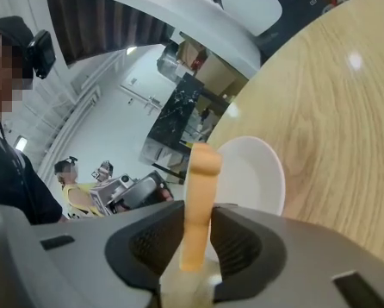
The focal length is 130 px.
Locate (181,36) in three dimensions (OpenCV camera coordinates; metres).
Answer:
(-0.142, -1.406, 1.221)

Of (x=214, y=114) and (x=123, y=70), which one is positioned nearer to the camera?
(x=214, y=114)

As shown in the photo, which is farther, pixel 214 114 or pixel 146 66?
pixel 146 66

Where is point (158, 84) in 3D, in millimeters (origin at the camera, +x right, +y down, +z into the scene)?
(-1024, -2043, 3480)

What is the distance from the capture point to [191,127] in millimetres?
1291

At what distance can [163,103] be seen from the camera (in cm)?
349.5

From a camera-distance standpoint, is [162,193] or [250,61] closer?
[162,193]

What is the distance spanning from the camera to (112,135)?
2916 mm

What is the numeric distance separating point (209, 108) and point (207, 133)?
0.911 feet

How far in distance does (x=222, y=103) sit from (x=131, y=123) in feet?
9.523

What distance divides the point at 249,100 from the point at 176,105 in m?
0.520

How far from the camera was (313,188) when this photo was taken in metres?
0.082

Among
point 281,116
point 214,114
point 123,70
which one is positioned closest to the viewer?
point 281,116

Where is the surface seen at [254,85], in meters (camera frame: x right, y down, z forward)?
(0.122, -0.130, 0.218)

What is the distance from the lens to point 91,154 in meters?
2.698

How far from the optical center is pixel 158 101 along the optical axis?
3451 millimetres

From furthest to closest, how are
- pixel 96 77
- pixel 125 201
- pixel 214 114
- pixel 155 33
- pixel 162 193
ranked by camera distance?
pixel 96 77 → pixel 155 33 → pixel 214 114 → pixel 162 193 → pixel 125 201

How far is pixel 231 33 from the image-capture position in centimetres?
73.4

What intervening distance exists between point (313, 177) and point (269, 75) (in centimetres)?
18.8

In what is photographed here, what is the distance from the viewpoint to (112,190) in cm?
25.5

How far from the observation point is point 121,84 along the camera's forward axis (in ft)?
10.014

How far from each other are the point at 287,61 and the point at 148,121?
11.422 feet

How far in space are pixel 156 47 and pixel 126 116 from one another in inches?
105.14
